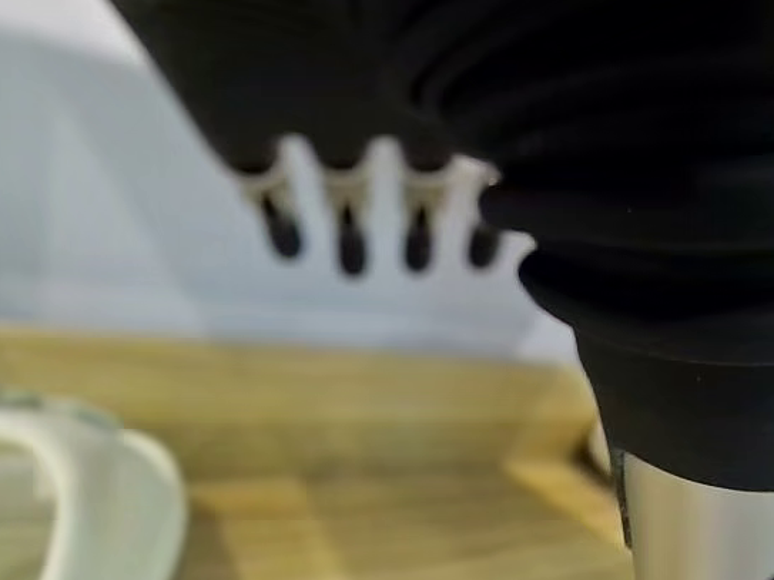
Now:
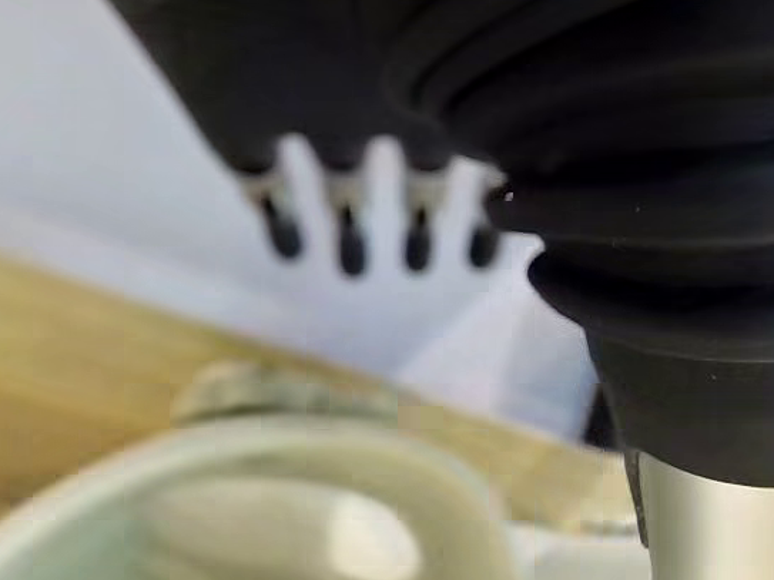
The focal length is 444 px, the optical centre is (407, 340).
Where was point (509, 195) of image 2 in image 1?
on the gripper
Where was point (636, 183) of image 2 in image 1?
on the gripper
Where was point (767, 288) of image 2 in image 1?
on the gripper
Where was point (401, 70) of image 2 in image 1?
on the gripper
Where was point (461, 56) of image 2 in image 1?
on the gripper
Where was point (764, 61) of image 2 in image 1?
on the gripper
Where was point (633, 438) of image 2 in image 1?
on the gripper
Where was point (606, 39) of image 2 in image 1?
on the gripper
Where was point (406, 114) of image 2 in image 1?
on the gripper
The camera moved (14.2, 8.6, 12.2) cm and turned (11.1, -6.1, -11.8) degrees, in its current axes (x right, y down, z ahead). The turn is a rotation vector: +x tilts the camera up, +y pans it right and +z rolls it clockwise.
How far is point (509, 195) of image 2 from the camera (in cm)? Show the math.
Same point in image 1: it moves with the camera, so can't triangulate
Depth by eye ≈ 7.4 cm
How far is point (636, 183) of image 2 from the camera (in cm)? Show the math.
Same point in image 1: it moves with the camera, so can't triangulate
Depth by eye ≈ 5.9 cm
